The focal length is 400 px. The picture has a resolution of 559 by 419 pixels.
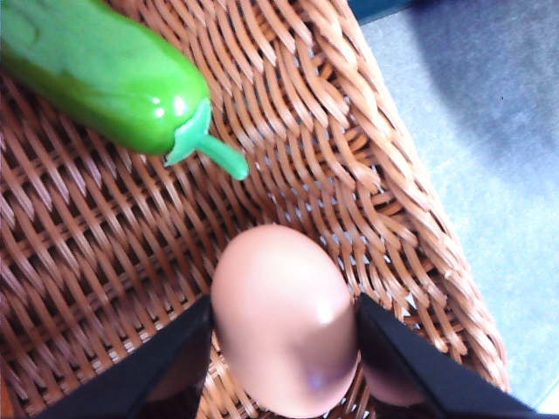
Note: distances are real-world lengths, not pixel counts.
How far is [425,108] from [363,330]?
5.00 inches

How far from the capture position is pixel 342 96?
0.366 feet

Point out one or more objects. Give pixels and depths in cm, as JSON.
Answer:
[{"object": "egg", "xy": [283, 318], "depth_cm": 11.0}, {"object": "green vegetable", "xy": [100, 75], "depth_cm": 10.0}, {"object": "basket", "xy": [384, 202], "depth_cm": 11.8}]

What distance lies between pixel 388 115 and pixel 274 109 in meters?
0.036

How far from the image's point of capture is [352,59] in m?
0.105

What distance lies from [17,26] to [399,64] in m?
0.153

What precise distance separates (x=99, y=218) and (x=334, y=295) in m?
0.079

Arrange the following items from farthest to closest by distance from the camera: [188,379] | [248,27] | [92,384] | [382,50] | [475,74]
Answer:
[475,74]
[382,50]
[248,27]
[188,379]
[92,384]

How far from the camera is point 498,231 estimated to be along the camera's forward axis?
21.2 centimetres

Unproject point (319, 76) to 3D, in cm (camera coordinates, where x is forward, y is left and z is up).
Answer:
(11.1, -0.8, 3.7)

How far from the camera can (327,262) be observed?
0.124 metres

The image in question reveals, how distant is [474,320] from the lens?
0.119 m

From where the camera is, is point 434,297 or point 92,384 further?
point 434,297

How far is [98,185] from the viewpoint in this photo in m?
0.129

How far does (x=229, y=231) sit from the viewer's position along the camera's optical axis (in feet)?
0.476

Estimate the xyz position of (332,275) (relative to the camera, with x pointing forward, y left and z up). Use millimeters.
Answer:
(122, -13, -20)

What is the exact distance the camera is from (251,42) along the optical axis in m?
0.119

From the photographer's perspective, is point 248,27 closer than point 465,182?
Yes
